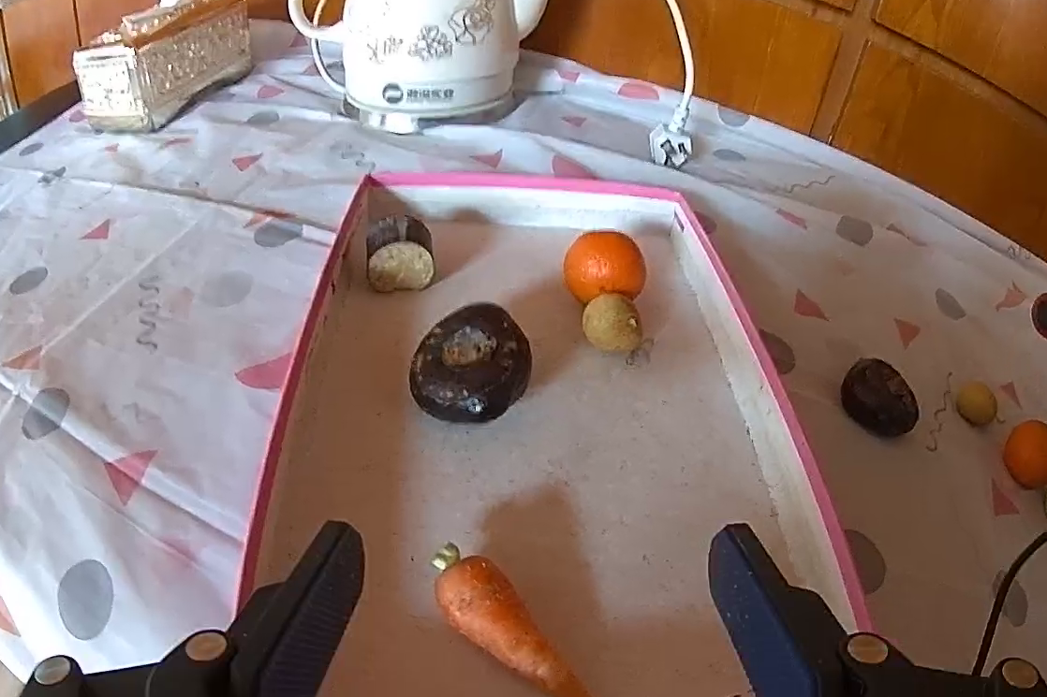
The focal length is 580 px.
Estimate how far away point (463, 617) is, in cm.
15.4
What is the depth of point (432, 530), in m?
0.190
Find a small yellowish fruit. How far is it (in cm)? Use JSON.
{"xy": [610, 321], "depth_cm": 24.5}
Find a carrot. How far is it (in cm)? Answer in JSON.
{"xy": [479, 600], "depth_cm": 15.5}
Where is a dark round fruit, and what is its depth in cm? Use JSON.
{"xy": [469, 371], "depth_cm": 20.9}
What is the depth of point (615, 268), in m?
0.257
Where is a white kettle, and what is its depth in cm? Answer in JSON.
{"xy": [433, 25], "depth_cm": 36.4}
